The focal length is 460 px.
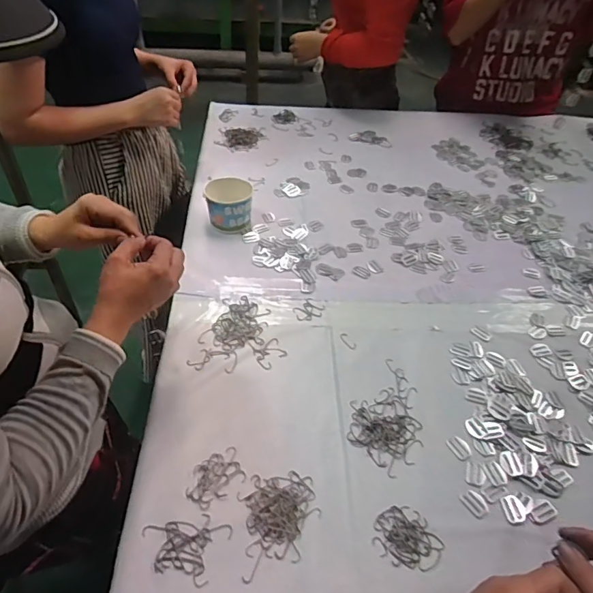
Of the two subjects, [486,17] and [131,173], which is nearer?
[131,173]

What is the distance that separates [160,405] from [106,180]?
0.544 m

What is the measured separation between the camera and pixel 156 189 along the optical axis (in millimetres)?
1051

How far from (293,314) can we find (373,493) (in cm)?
31.1

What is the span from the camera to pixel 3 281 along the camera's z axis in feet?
1.583

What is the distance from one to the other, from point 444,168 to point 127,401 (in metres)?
0.939

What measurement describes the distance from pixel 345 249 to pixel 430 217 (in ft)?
0.768

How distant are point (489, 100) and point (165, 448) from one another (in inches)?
50.57

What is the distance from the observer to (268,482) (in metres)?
0.575

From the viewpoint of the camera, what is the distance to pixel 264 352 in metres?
0.717

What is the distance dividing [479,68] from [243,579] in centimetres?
137.1

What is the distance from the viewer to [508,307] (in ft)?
2.746

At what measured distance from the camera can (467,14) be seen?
122.1cm

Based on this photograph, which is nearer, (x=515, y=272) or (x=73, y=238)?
(x=73, y=238)

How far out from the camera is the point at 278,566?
1.677 feet

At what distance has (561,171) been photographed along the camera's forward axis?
119.8cm

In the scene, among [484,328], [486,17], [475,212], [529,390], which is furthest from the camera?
[486,17]

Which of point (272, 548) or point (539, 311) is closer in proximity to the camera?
point (272, 548)

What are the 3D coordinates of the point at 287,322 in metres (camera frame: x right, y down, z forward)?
(-0.014, 0.043, 0.760)

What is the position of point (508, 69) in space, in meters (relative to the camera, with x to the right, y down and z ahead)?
(0.588, -0.632, 1.279)

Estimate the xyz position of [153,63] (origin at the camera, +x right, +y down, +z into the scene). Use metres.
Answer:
(-0.312, -0.506, 1.001)

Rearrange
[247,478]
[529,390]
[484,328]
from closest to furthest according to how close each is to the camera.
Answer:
1. [247,478]
2. [529,390]
3. [484,328]

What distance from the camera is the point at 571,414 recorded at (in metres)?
0.684
